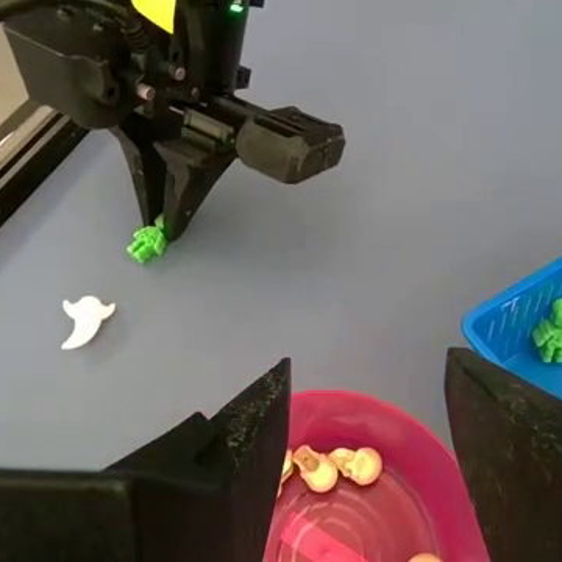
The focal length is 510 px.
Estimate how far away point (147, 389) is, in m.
0.26
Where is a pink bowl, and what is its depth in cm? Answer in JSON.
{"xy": [394, 520], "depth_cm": 21.8}
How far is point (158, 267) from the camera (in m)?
0.30
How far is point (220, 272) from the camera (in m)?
0.30
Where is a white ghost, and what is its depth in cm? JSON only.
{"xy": [89, 313], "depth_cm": 27.9}
